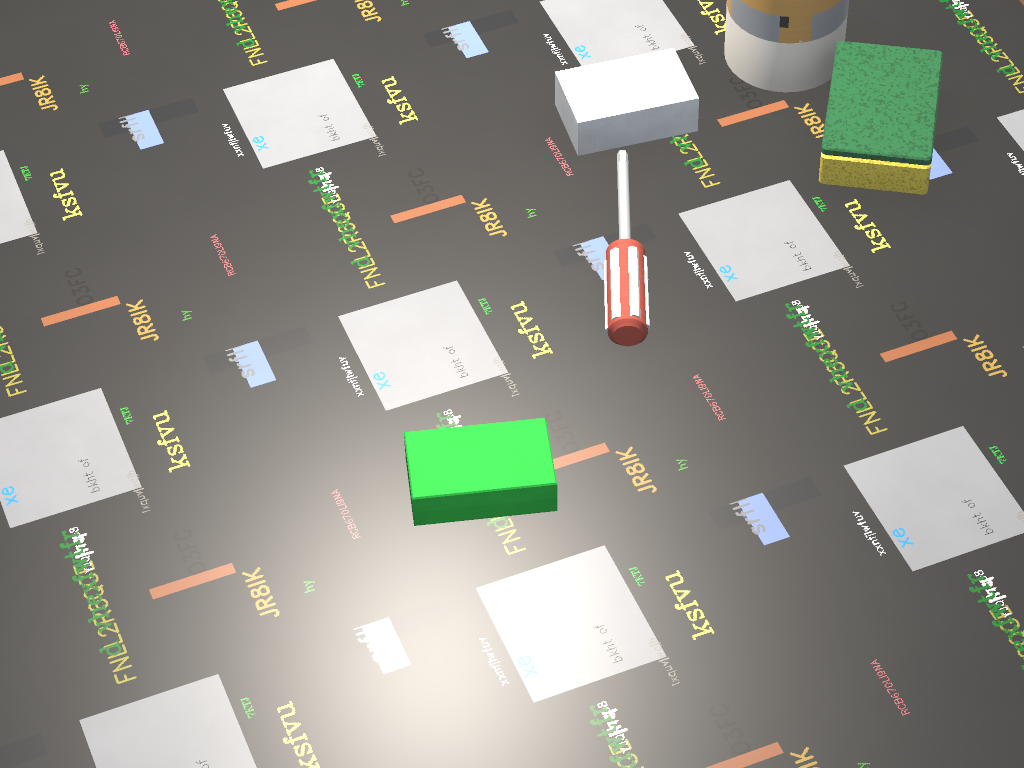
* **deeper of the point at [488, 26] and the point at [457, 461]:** The point at [488, 26]
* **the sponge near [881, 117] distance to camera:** 1.6 metres
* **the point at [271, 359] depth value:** 1.5 metres
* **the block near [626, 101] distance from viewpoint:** 1.6 metres
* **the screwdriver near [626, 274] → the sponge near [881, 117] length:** 0.2 metres
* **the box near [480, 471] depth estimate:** 1.4 metres
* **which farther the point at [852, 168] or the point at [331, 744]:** The point at [852, 168]
